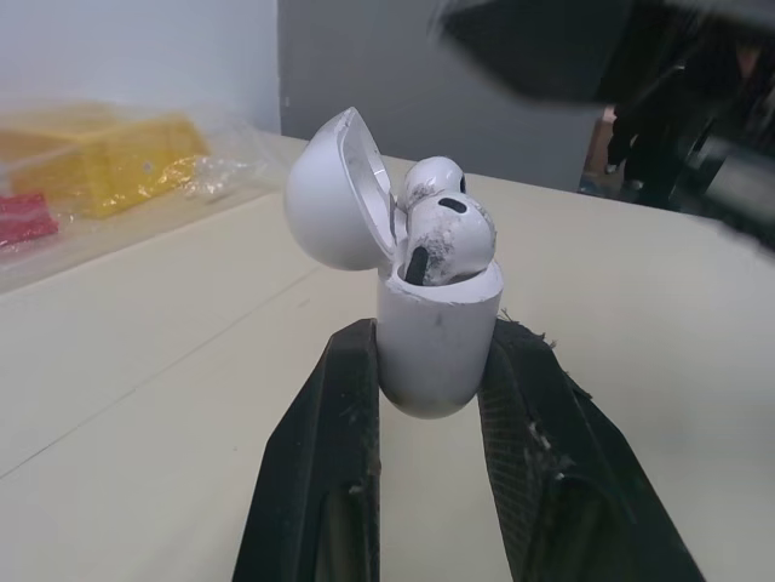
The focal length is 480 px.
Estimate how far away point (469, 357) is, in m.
0.076
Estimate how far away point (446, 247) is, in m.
0.070
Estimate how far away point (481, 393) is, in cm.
8.6
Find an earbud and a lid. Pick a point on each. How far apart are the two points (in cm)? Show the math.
Earbud: pixel (451, 247), depth ~ 7.1 cm
Lid: pixel (337, 190), depth ~ 6.6 cm
Gap in the image plane ~ 1.8 cm
Depth gap = 7.1 - 6.6 = 0.5 cm
Straight-line distance = sqrt(gap in the image plane**2 + depth gap**2) = sqrt(1.8**2 + 0.5**2) = 1.9 cm
